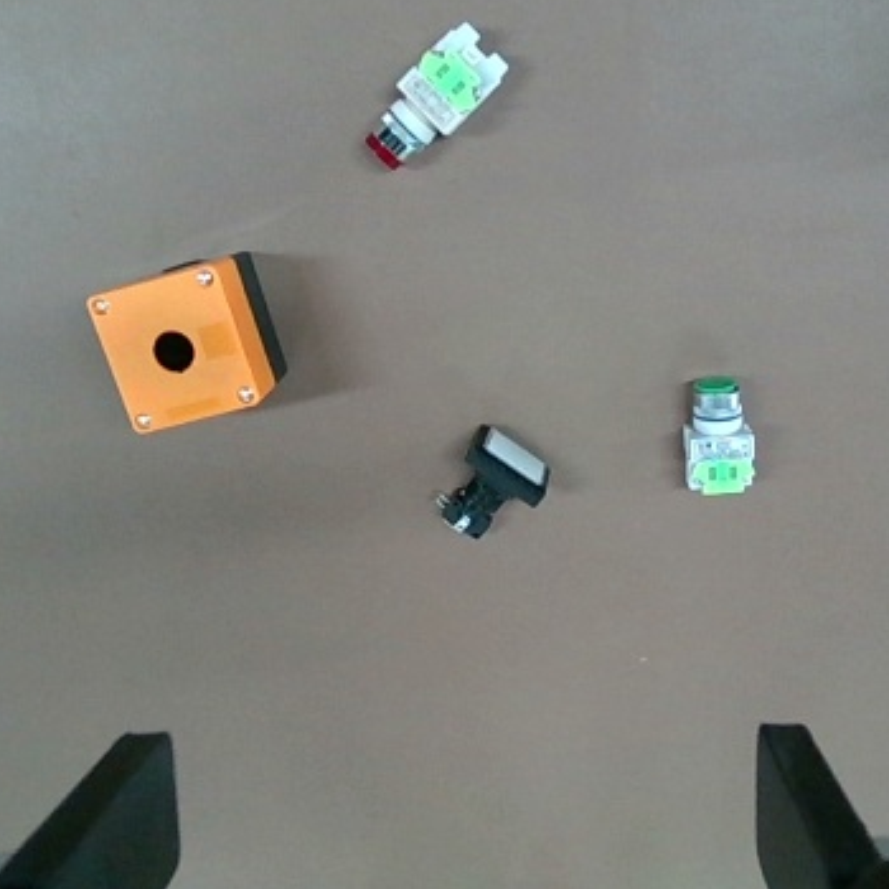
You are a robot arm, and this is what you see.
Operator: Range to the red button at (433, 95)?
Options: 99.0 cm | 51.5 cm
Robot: 51.5 cm
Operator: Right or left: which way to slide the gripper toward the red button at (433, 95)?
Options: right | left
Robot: left
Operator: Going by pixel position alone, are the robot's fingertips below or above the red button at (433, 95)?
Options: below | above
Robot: below
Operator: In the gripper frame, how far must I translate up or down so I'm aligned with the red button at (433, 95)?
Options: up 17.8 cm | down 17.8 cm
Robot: up 17.8 cm
